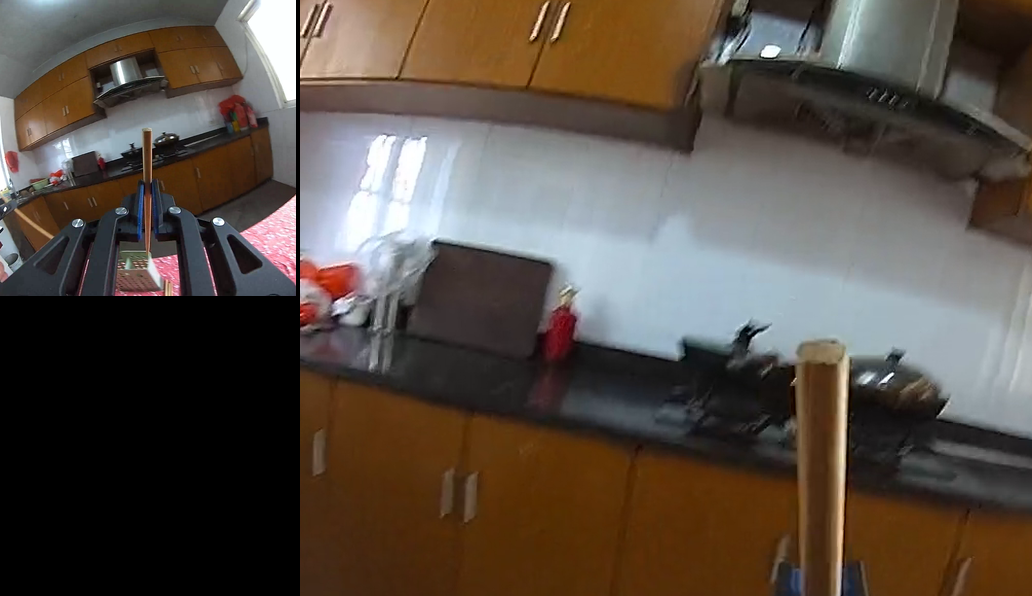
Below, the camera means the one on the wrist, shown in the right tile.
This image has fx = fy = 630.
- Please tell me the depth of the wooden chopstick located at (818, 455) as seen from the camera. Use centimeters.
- 8.8 centimeters
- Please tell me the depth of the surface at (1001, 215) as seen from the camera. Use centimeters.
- 162.9 centimeters
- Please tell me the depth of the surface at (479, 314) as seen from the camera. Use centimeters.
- 187.2 centimeters
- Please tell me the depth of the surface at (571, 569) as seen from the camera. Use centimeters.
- 132.5 centimeters
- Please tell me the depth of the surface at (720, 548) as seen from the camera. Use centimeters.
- 130.2 centimeters
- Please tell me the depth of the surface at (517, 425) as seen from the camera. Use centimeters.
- 133.7 centimeters
